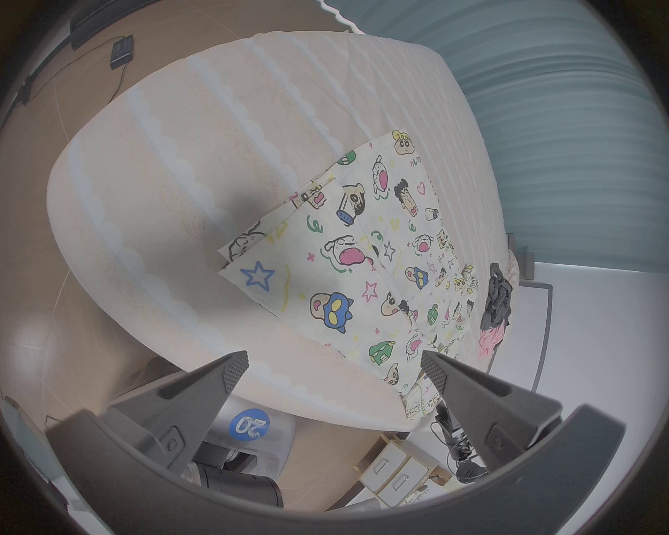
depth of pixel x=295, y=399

About 178 mm

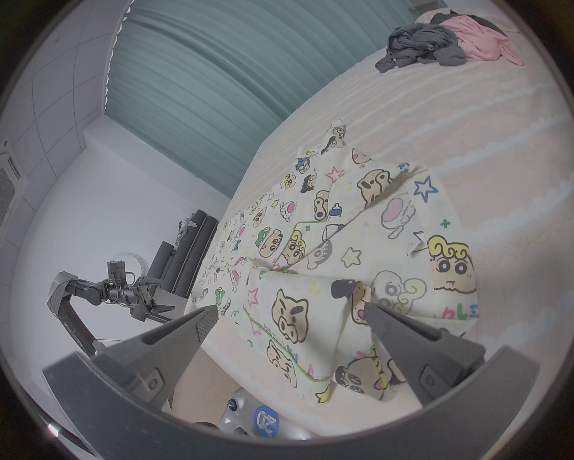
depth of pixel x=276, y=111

About 1291 mm

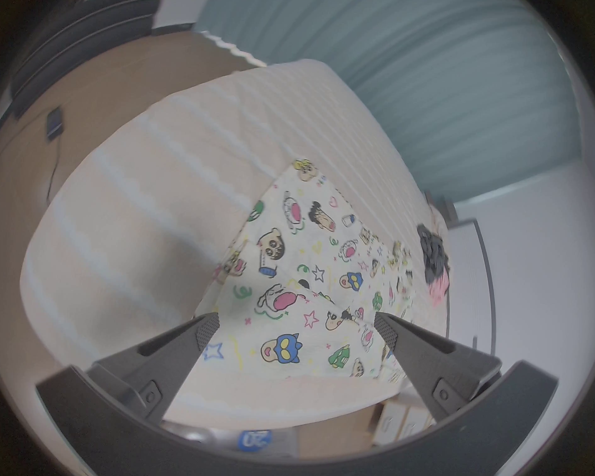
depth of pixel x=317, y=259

About 252 mm

